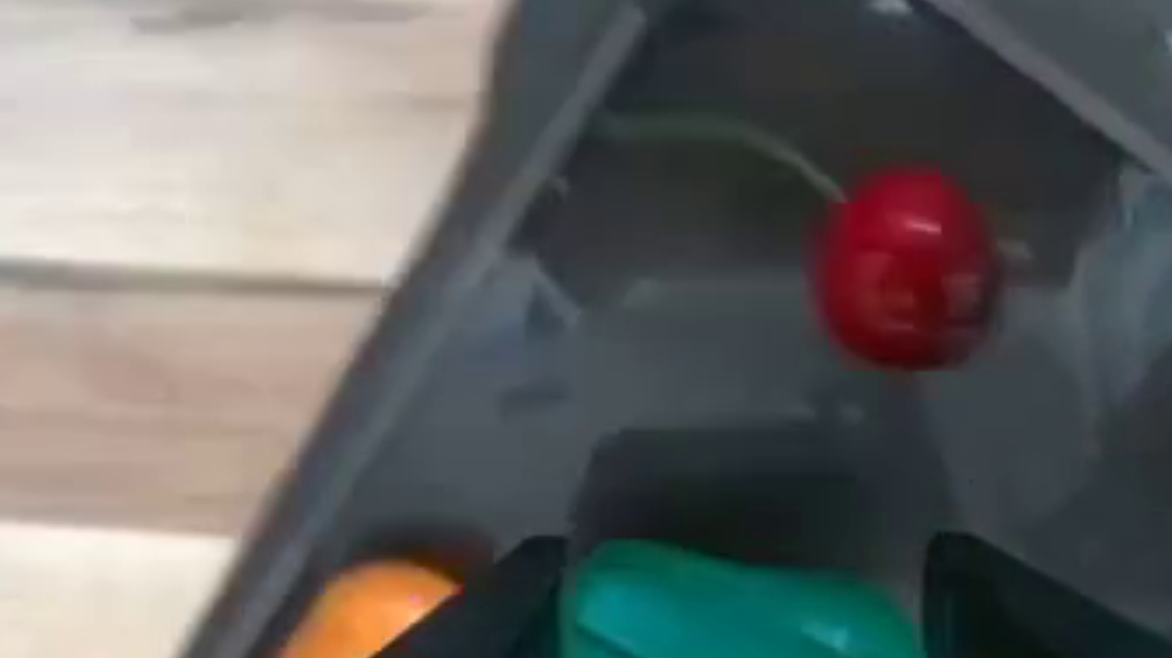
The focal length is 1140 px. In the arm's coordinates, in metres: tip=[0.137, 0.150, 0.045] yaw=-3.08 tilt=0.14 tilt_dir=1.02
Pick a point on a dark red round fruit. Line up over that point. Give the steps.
Dark red round fruit: pixel (907, 257)
Going straight down, the gripper lands at: (763, 333)
Offset right in the picture ≈ 0.017 m
Offset up in the picture ≈ 0.016 m
Picture right, in the arm's axes = (cos(yaw), sin(yaw)) = (cos(-3.08), sin(-3.08)) = (-0.998, -0.062)
Picture up, in the arm's axes = (-sin(yaw), cos(yaw)) = (0.062, -0.998)
Move = offset right × picture right + offset up × picture up = 0.017 × (-0.998, -0.062) + 0.016 × (0.062, -0.998) = (-0.016, -0.017) m
New position = tip + move = (0.137, 0.150) + (-0.016, -0.017) = (0.121, 0.133) m
Distance to move = √((-0.016)² + (-0.017)²) = 0.023 m
Already lined up (within 0.02 m)? 0.023 ≥ 0.02, so no
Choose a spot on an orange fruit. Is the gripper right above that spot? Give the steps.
Orange fruit: pixel (379, 596)
Going straight down, the gripper lands at: (763, 333)
Offset right in the picture ≈ -0.053 m
Offset up in the picture ≈ -0.034 m
Picture right, in the arm's axes = (cos(yaw), sin(yaw)) = (cos(-3.08), sin(-3.08)) = (-0.998, -0.062)
Picture up, in the arm's axes = (-sin(yaw), cos(yaw)) = (0.062, -0.998)
Move = offset right × picture right + offset up × picture up = -0.053 × (-0.998, -0.062) + (-0.034) × (0.062, -0.998) = (0.051, 0.037) m
New position = tip + move = (0.137, 0.150) + (0.051, 0.037) = (0.188, 0.187) m
Distance to move = √(0.051² + 0.037²) = 0.063 m
Lined up (within 0.02 m)? 0.063 ≥ 0.02, so no
